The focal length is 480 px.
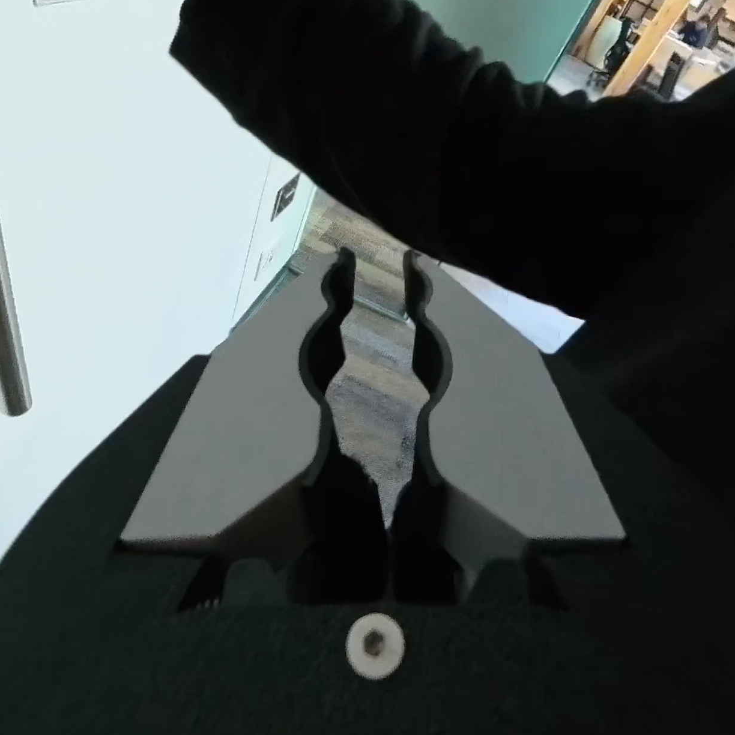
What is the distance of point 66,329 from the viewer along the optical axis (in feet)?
2.369

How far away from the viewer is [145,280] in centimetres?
87.2

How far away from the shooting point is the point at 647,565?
0.064 meters

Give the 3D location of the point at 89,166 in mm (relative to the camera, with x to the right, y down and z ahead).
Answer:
(-340, -252, 577)

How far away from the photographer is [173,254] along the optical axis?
3.037 ft

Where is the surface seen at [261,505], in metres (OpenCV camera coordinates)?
(-0.015, 0.018, 0.071)

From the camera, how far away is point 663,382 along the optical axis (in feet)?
0.669

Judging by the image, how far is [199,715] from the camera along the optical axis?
5.0 centimetres

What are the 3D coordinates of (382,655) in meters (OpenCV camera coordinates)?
(0.002, 0.030, 0.057)

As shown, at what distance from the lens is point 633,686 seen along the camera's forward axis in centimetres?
5.0

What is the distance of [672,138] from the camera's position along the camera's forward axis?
0.243 metres

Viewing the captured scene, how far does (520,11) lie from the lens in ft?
3.904
